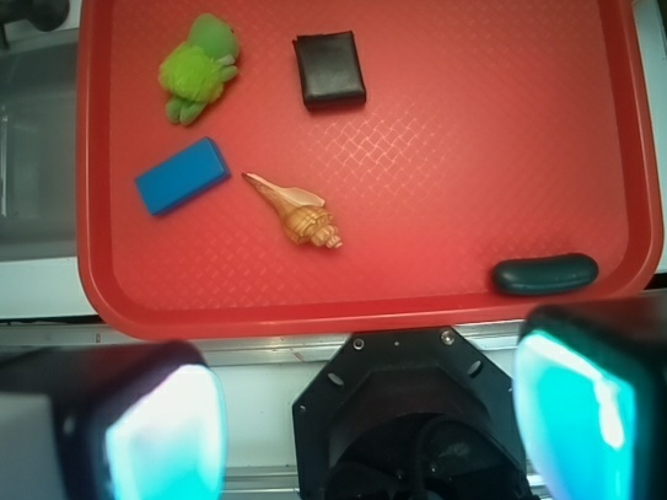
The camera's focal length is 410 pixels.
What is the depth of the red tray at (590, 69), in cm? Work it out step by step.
Real size ≈ 40.9 cm
Opposite edges: (77, 136), (647, 111)
Size in pixels = √((647 - 77)² + (136 - 111)²) = 571 px
Distance = focal length · real size / size in pixels = 410 · 40.9 / 571 = 29.4 cm
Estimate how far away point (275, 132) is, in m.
0.29
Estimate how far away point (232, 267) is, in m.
0.28
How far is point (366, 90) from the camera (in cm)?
27.0
